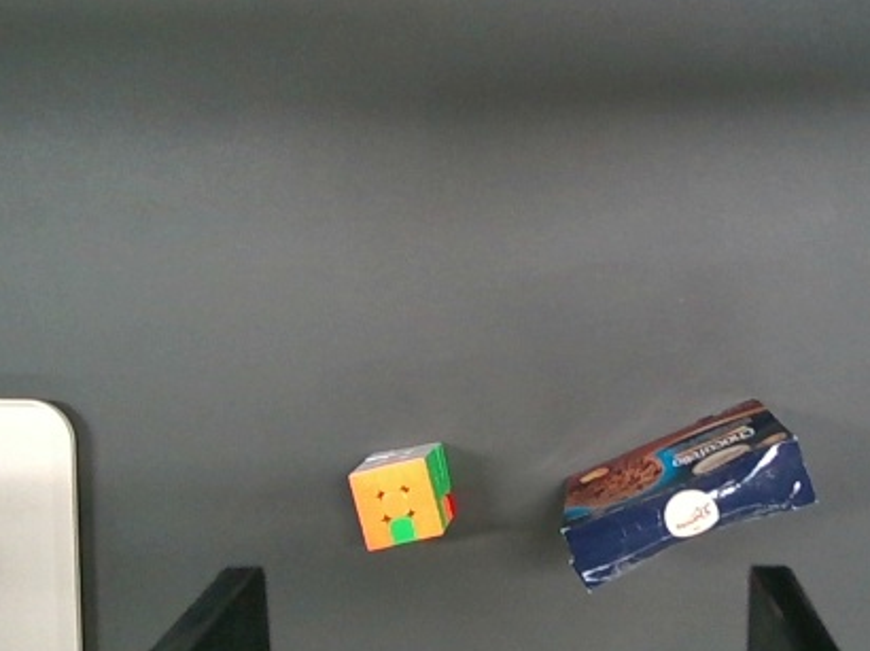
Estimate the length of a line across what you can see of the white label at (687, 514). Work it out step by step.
Actual size ≈ 3.2 cm
Endpoints: (666, 525), (713, 501)
Size in the image = sqrt((713 - 666)^2 + (525 - 501)^2) = 53 px
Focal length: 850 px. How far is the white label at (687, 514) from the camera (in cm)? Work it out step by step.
Distance = focal length * actual size / size in the image = 850 * 3.2 / 53 = 51.3 cm
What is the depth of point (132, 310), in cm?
64.0
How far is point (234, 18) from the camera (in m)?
0.624
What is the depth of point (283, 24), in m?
0.623
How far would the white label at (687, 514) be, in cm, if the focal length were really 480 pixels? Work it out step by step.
Distance = focal length * actual size / size in the image = 480 * 3.2 / 53 = 29.0 cm
